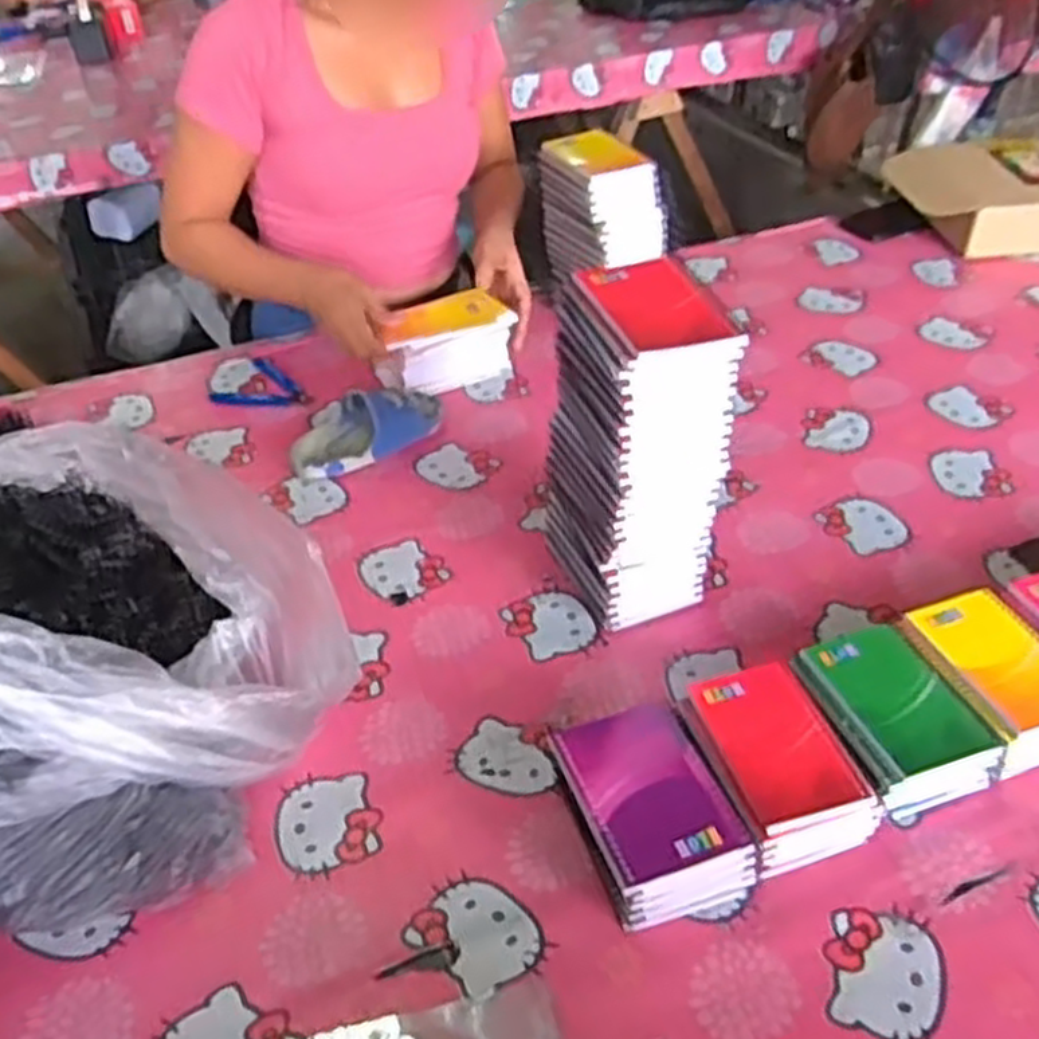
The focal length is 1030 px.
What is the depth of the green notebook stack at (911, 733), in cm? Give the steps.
Opposite edges: (851, 632), (957, 798)
Physical size ≈ 14.9 cm
Size in pixels = √((957 - 851)² + (798 - 632)²) = 197 px
Depth = focal length × physical size / size in pixels = 1030 × 14.9 / 197 = 77.9 cm
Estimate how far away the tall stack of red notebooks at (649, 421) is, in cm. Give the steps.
Opposite edges: (656, 259), (632, 627)
Physical size ≈ 29.9 cm
Size in pixels = √((656 - 632)² + (627 - 259)²) = 369 px
Depth = focal length × physical size / size in pixels = 1030 × 29.9 / 369 = 83.5 cm
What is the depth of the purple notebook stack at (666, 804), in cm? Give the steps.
Opposite edges: (618, 712), (700, 912)
Physical size ≈ 15.0 cm
Size in pixels = √((700 - 618)² + (912 - 712)²) = 216 px
Depth = focal length × physical size / size in pixels = 1030 × 15.0 / 216 = 71.5 cm
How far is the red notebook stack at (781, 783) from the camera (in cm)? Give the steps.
Opposite edges: (737, 671), (829, 858)
Physical size ≈ 15.1 cm
Size in pixels = √((829 - 737)² + (858 - 671)²) = 208 px
Depth = focal length × physical size / size in pixels = 1030 × 15.1 / 208 = 74.8 cm
